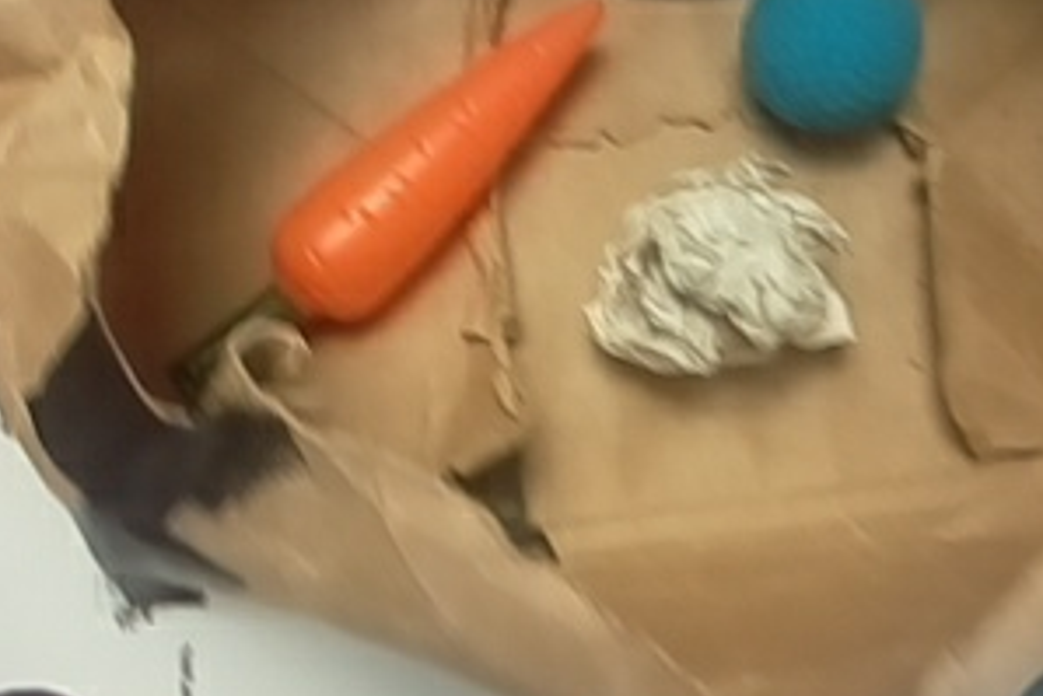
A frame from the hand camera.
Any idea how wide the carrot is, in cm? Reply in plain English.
Close to 2.4 cm.

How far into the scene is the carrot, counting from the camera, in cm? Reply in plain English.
Roughly 24.5 cm.

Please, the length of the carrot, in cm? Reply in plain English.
Somewhere around 9.5 cm.

